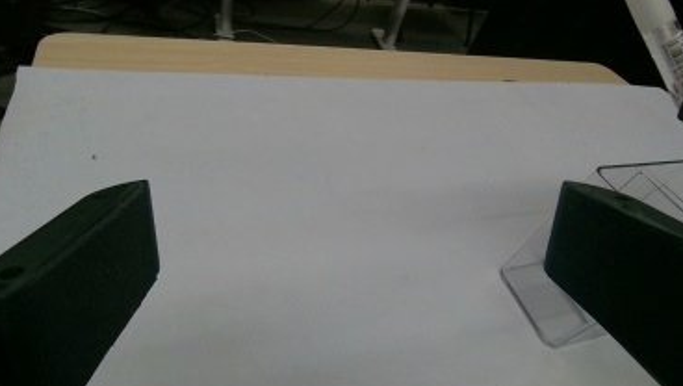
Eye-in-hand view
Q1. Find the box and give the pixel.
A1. (x=548, y=307)

